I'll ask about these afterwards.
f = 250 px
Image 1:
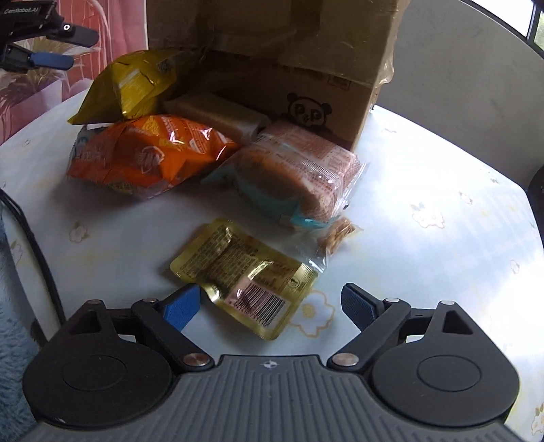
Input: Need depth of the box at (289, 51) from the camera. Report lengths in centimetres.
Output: It's roughly 18.7 centimeters from the lens.
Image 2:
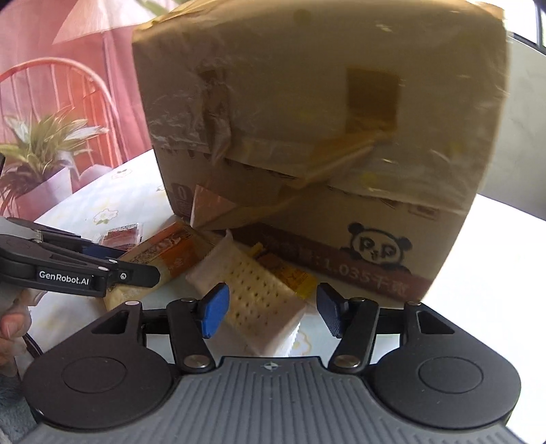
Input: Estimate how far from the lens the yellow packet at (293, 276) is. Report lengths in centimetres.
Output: It's about 20.5 centimeters away.
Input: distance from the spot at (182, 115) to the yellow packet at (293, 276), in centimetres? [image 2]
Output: That's roughly 16.4 centimeters.
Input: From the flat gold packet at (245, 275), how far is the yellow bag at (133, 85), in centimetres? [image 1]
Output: Looks like 18.9 centimeters.
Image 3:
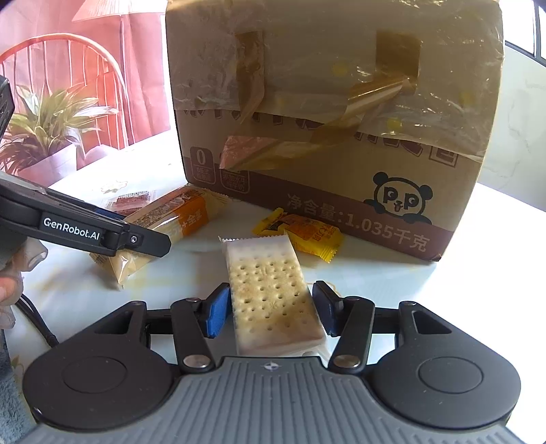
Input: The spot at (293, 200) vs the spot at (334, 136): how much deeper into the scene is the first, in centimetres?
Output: About 6.5 centimeters.
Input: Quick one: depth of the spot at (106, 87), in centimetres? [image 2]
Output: About 39.2 centimeters from the camera.
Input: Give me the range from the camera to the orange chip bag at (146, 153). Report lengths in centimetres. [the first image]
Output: 14.7 centimeters or so.
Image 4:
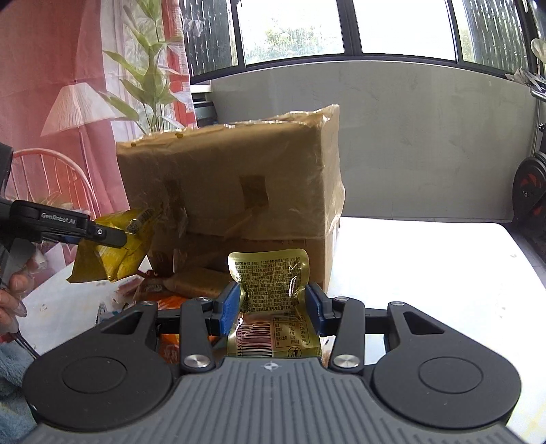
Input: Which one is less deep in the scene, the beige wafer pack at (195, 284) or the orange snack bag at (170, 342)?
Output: The orange snack bag is in front.
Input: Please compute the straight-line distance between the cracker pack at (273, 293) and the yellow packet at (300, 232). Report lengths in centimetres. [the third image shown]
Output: My estimate is 8.1 centimeters.
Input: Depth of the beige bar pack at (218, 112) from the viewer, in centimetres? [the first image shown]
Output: It's 23.0 centimeters away.
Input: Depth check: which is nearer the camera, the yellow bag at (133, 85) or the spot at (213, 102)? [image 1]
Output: It looks like the yellow bag at (133, 85) is nearer.
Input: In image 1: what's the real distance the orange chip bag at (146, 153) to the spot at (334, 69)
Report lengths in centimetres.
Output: About 16.4 centimeters.
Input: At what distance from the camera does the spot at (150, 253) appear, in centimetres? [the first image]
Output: Depth: 16.9 centimeters.
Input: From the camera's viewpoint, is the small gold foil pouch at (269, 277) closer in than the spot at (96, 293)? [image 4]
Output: Yes
